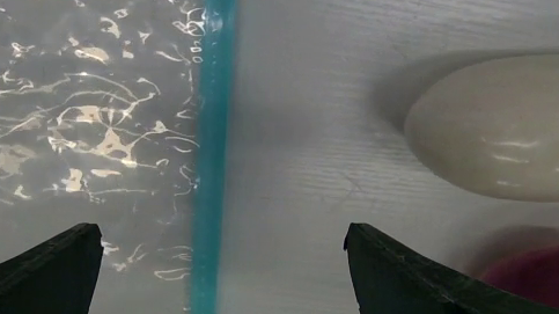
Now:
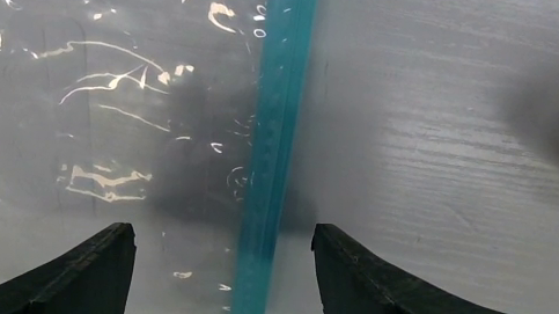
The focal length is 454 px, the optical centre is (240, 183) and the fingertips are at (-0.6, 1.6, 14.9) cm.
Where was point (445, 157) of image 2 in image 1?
[330, 137]
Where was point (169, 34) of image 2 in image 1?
[134, 63]
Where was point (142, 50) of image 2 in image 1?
[116, 76]
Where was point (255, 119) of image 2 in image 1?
[198, 116]
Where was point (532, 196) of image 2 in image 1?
[392, 160]
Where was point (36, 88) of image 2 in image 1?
[36, 107]
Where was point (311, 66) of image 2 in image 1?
[234, 79]
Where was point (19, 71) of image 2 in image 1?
[23, 96]
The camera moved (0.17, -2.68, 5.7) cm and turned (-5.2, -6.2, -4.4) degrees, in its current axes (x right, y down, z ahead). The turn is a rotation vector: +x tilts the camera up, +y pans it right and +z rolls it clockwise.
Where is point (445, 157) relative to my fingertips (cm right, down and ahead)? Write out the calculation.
Same point in image 1: (330, 137)
Lens distortion: small
With the camera's turn undone = (330, 137) rotated by (5.2, 6.2, 4.4) degrees = (389, 102)
Parallax in x = 389 − 445 = -56 px
Pixels from centre = 389 − 240 = 149 px
Depth = (focal length × move right − pixels from centre × move ahead) / parallax = (454 × 0.17 − 149 × 5.7) / (-56) = (77.18 − 849.3) / (-56) = -772.12 / (-56) = 13.8 cm
Right of the camera = (x − centre x) × depth / focal length = (445 − 240) × 13.8 / 454 = 6.2 cm
Down from the camera = (y − centre y) × depth / focal length = (157 − 183) × 13.8 / 454 = -0.8 cm
Offset = (right, down, depth) − fingertips = (6.2, -0.8, 13.8) − (-0.6, 1.6, 14.9) = (6.8, -2.4, -1.1) cm
If I closed now, would that point be between the fingertips? no
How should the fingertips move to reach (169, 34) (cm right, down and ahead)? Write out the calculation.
Same point in image 1: (134, 63)
Lens distortion: small
With the camera's turn undone = (134, 63) rotated by (5.2, 6.2, 4.4) degrees = (194, 14)
Parallax in x = 194 − 169 = 25 px
Pixels from centre = 194 − 240 = -46 px
Depth = (focal length × move right − pixels from centre × move ahead) / parallax = (454 × 0.17 − (-46) × 5.7) / 25 = (77.18 − (-262.2)) / 25 = 339.38 / 25 = 13.6 cm
Right of the camera = (x − centre x) × depth / focal length = (169 − 240) × 13.6 / 454 = -2.1 cm
Down from the camera = (y − centre y) × depth / focal length = (34 − 183) × 13.6 / 454 = -4.5 cm
Offset = (right, down, depth) − fingertips = (-2.1, -4.5, 13.6) − (-0.6, 1.6, 14.9) = (-1.5, -6.1, -1.3) cm
If I closed now, would that point be between the fingertips? no
